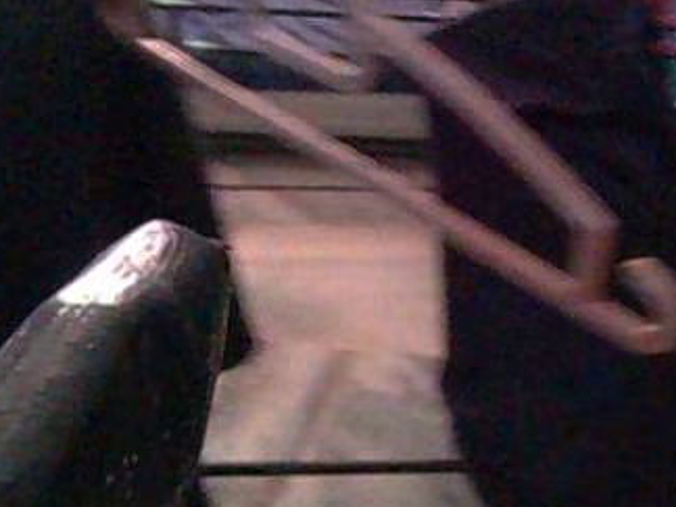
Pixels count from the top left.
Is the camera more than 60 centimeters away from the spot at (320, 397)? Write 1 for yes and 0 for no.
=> 1
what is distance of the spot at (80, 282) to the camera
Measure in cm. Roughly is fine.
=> 8 centimeters.
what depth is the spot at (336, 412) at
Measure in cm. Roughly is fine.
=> 119 centimeters.
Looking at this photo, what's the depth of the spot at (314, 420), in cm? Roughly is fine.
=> 118 centimeters.
